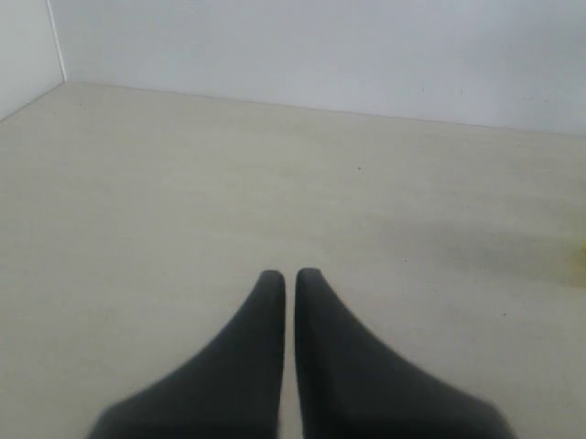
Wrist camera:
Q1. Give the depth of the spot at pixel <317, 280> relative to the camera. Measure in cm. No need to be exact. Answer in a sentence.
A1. Measured from the camera, the spot at pixel <317, 280> is 11 cm away.

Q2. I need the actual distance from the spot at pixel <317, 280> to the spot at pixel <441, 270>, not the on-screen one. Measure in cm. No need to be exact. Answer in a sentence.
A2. The Euclidean distance from the spot at pixel <317, 280> to the spot at pixel <441, 270> measures 32 cm.

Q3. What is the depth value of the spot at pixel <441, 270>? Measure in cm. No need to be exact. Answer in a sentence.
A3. Seen from the camera, the spot at pixel <441, 270> lies at a depth of 40 cm.

